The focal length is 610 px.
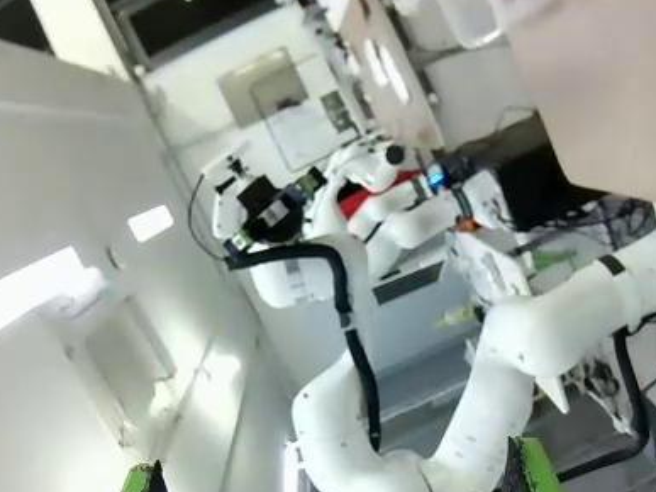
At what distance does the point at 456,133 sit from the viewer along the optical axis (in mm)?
3177

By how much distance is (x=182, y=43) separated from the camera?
4.834 m

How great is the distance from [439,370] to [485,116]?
2.676 metres

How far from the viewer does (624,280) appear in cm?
84.4

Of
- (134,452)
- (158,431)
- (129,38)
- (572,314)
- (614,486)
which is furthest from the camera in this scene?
(129,38)

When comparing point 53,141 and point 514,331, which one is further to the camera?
point 53,141

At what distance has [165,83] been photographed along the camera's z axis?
4895 mm

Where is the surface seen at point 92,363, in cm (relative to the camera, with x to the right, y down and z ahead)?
(-103.8, 50.2, 254.2)

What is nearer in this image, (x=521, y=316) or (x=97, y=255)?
(x=521, y=316)

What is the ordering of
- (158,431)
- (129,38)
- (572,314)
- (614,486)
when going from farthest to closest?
(129,38) → (614,486) → (158,431) → (572,314)

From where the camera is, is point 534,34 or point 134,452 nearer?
point 534,34

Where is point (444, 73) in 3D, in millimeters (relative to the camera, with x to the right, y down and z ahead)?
(611, -912, 3129)

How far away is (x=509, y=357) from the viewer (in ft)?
2.852

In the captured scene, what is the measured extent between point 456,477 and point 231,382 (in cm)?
326.8

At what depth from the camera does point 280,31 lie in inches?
190.43

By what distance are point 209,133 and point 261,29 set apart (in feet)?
3.147

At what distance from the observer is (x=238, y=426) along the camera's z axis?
3.770 metres

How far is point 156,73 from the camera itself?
15.984ft

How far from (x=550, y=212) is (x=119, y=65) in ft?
12.410

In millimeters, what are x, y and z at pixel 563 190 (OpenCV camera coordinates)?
(807, -203, 2017)

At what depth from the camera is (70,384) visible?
230.3cm

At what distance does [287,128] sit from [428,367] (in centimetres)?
235.4

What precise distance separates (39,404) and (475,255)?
69.48 inches
